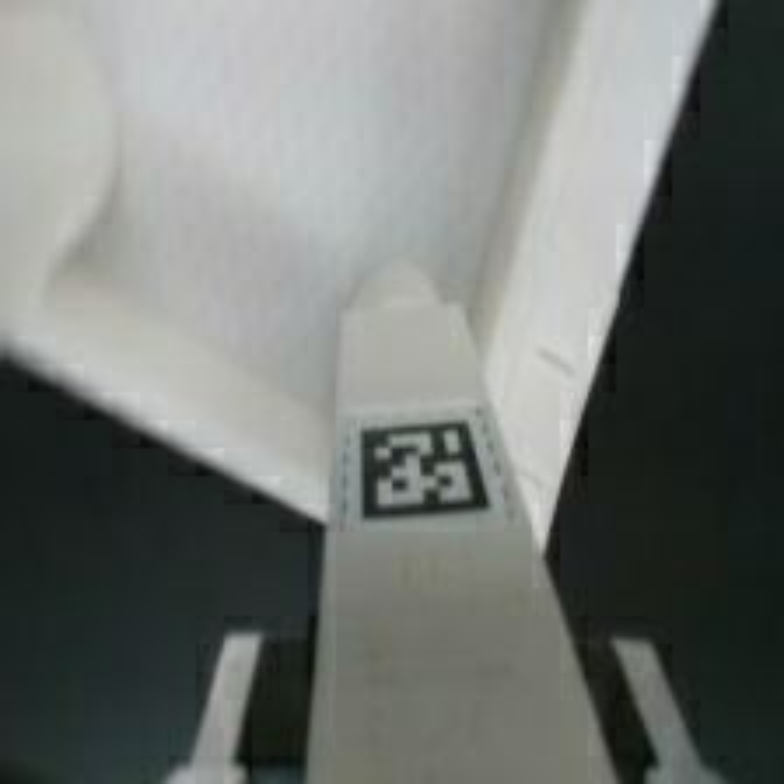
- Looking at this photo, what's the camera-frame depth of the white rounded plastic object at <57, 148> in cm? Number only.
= 12.1
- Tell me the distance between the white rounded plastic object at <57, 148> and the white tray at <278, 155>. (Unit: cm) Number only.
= 5.5
